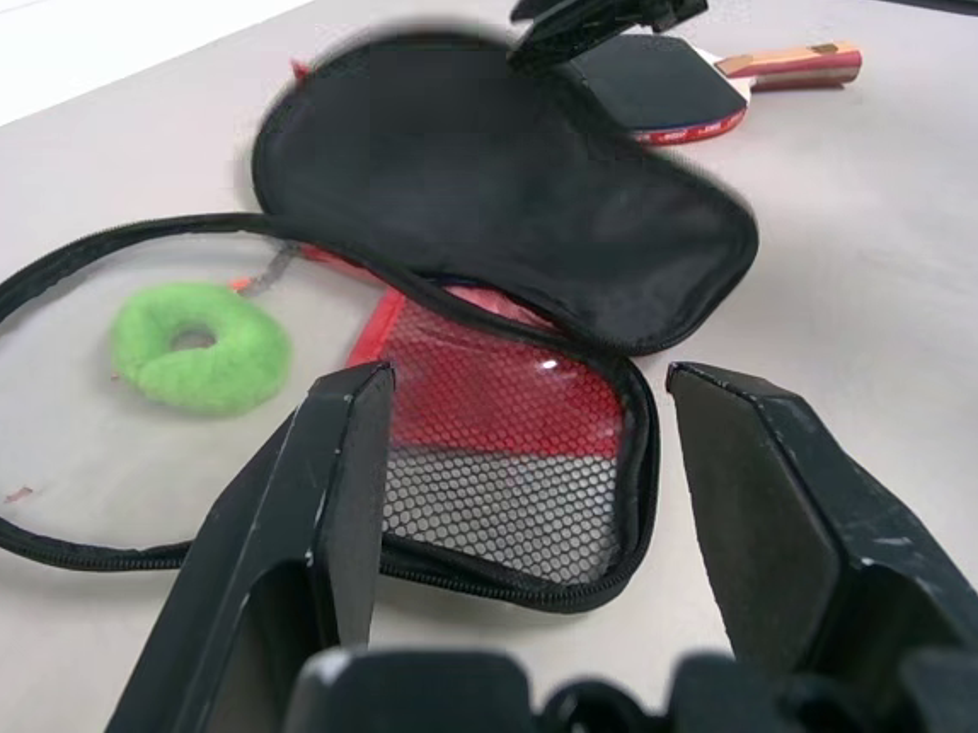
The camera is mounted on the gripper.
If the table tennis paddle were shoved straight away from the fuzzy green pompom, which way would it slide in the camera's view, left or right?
right
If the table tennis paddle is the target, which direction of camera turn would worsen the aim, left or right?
left
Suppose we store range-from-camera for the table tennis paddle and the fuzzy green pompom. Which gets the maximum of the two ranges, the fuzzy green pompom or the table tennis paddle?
the table tennis paddle
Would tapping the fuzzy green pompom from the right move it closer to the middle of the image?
no
